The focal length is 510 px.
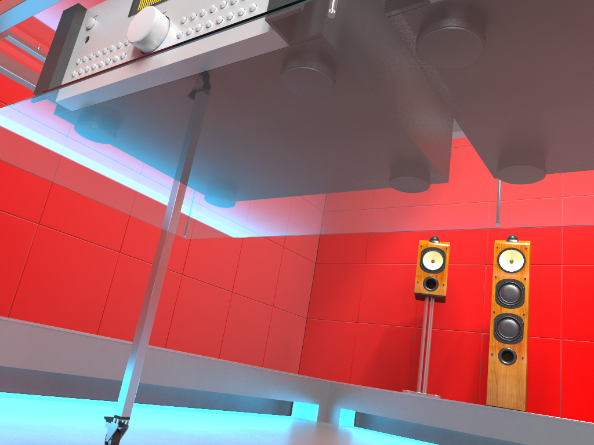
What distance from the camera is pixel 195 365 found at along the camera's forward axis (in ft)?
7.74

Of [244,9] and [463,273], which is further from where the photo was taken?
[463,273]

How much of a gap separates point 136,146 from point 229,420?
6.07 ft

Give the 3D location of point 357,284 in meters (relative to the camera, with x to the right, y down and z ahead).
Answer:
(0.51, 0.52, 4.33)

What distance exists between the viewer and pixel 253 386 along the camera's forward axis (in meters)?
2.68

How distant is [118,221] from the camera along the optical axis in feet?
9.78

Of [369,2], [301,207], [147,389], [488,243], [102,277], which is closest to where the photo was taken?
[369,2]

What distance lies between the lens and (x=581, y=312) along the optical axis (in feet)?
10.9

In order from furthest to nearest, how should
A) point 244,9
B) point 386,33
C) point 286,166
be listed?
point 286,166, point 244,9, point 386,33

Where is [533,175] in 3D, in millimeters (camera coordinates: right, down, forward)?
(276, -54, 598)

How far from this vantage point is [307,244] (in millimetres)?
4550

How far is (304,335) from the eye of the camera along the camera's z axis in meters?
4.47

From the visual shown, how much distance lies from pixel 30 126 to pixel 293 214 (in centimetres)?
42

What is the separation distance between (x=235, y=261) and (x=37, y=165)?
2.95 meters

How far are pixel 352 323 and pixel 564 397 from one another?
1604 millimetres

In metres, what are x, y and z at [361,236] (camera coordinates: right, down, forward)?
(0.56, 0.12, 4.47)

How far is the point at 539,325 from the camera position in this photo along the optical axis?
3.44m

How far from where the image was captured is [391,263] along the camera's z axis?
4.22 meters

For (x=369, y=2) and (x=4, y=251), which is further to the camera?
(x=4, y=251)

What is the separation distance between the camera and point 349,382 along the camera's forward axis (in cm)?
407

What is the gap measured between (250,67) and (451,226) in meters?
0.46

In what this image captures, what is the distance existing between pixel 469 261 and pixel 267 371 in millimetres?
1881
